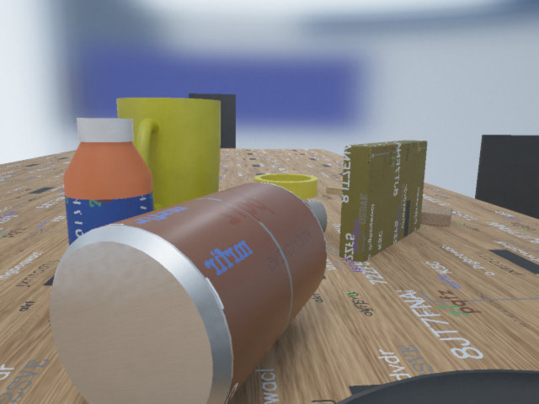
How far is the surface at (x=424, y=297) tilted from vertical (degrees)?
90
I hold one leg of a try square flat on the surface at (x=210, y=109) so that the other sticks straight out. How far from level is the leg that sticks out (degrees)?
1
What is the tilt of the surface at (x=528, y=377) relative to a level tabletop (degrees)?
60
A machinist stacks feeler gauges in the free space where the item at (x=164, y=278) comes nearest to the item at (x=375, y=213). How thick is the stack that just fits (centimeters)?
10
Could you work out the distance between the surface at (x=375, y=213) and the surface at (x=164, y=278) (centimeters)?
23
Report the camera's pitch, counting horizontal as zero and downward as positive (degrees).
11
